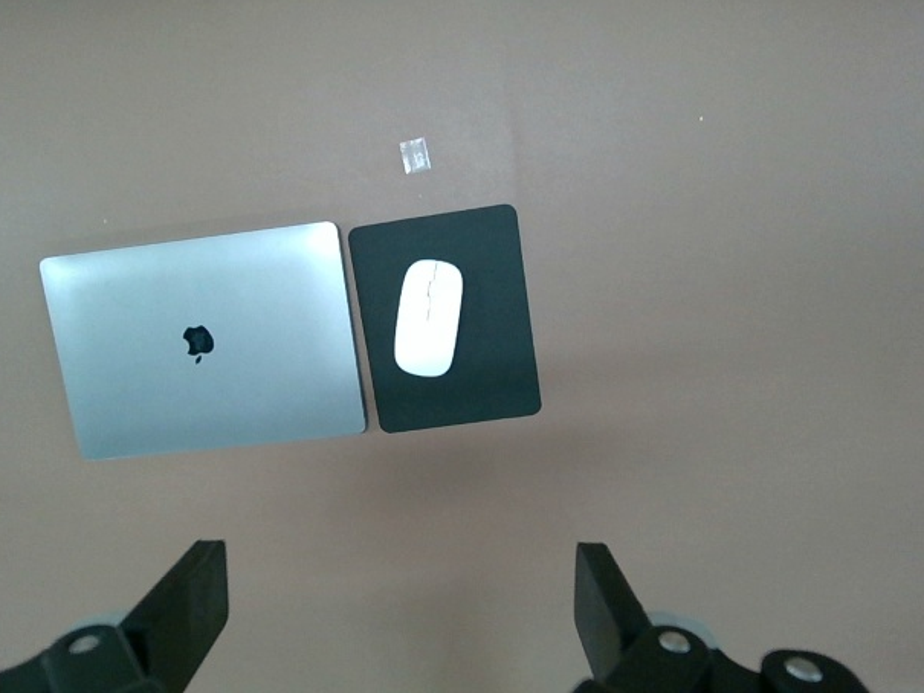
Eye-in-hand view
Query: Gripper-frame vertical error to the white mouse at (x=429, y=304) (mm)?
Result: up: 54 mm
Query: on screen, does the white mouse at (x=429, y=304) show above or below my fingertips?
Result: above
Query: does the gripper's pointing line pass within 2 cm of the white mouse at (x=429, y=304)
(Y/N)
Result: N
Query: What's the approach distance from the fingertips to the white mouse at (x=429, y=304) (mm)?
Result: 408 mm
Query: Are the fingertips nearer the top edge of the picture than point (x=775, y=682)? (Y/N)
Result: Y
